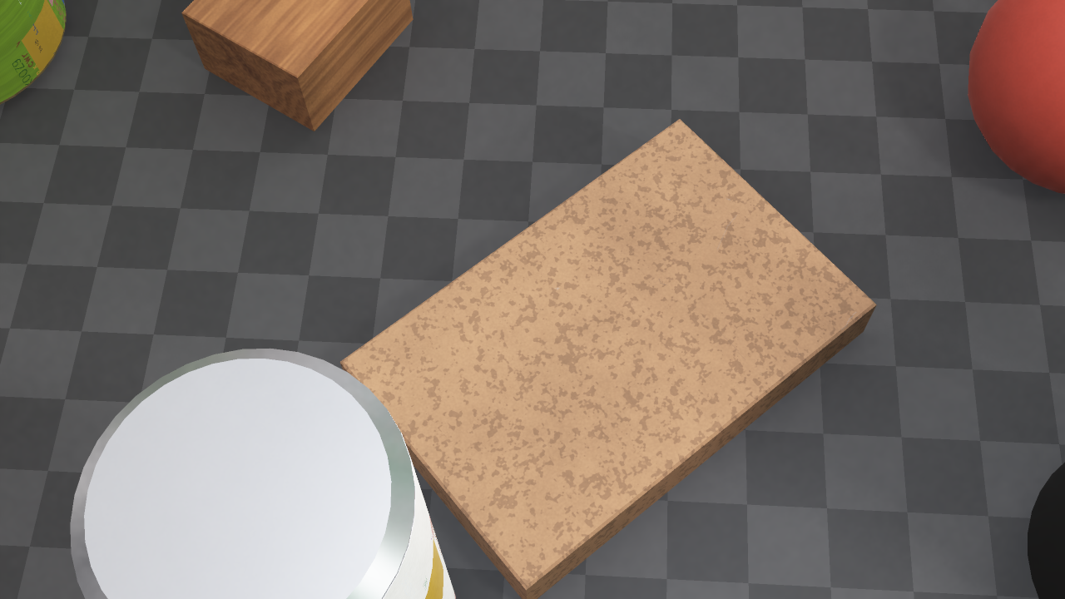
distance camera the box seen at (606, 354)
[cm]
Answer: 36.1 cm
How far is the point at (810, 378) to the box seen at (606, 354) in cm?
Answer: 6.5 cm
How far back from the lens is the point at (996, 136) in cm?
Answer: 38.1 cm
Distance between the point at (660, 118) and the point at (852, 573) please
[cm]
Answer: 16.1 cm
